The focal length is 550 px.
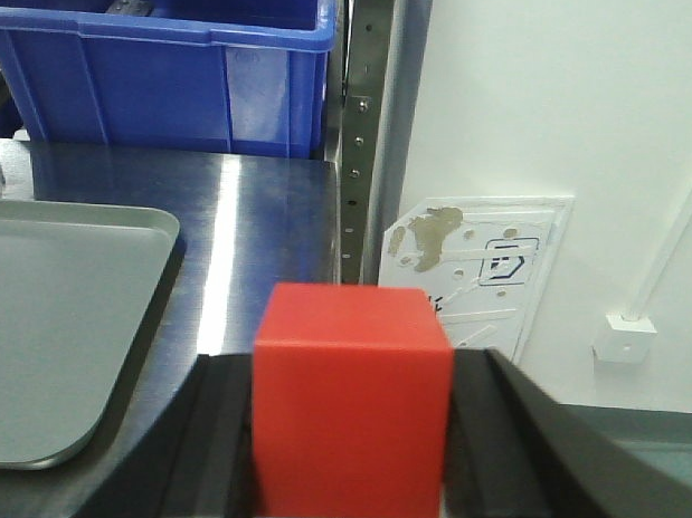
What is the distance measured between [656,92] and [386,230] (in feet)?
1.42

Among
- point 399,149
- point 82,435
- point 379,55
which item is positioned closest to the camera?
point 82,435

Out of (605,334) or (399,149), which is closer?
(399,149)

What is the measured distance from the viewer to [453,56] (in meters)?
0.73

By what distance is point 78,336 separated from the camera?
362mm

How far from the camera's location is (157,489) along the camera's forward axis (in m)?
0.07

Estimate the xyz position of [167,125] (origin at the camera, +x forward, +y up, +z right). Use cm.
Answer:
(57.8, 14.1, -18.8)

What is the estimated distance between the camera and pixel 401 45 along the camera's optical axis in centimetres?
76.6

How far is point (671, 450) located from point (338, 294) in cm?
143.0

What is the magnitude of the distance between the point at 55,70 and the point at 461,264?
658 mm

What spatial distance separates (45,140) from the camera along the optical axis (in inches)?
23.18

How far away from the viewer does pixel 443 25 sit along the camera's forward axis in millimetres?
708

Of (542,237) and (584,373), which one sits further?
(584,373)

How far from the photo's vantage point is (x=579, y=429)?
0.09 metres

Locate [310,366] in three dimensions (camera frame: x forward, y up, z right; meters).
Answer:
(0.089, -0.017, -0.006)

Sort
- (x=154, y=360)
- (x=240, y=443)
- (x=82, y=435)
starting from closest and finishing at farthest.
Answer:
(x=240, y=443) < (x=82, y=435) < (x=154, y=360)

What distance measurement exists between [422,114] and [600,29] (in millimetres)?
251

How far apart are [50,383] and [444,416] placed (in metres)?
0.31

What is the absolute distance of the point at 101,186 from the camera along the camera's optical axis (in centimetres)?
52.1

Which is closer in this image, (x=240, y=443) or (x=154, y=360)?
(x=240, y=443)

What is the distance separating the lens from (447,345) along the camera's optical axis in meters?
0.09

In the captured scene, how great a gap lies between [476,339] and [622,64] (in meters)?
0.54

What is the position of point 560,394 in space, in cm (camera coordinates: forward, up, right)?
(120.0, -29.2, 46.2)
